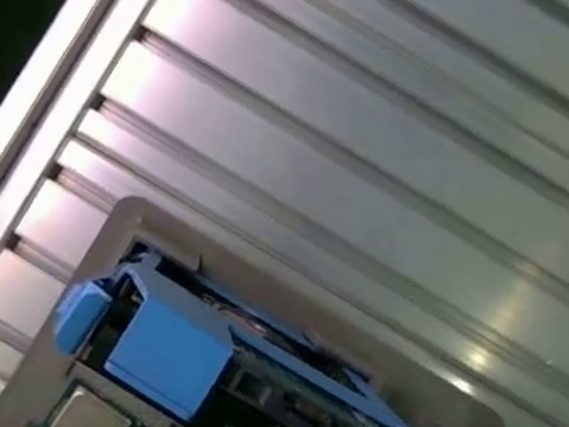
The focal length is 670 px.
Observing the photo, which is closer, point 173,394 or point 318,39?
point 173,394

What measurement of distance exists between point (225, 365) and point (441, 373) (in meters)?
0.197

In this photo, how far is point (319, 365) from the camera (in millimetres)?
291

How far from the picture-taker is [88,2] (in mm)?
313

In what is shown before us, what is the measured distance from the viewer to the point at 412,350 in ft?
1.109

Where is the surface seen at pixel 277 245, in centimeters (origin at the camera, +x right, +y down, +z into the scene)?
(-0.4, 1.5, 32.8)

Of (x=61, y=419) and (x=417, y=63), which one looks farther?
(x=417, y=63)

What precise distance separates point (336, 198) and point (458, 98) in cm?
7.8

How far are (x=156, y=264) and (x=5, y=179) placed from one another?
0.366ft

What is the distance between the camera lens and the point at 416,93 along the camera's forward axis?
0.334 metres

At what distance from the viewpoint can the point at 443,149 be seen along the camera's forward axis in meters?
0.336

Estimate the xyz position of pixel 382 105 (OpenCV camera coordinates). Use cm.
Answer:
(4.8, -5.3, 33.2)

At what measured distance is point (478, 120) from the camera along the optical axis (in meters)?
0.338

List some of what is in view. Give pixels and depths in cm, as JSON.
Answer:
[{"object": "disk", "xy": [181, 348], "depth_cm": 16.8}]

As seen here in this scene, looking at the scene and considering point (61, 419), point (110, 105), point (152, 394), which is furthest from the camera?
point (110, 105)

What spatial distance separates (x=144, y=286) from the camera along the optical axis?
0.176 m

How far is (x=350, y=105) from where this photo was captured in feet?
1.083

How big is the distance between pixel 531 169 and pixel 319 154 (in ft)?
0.345
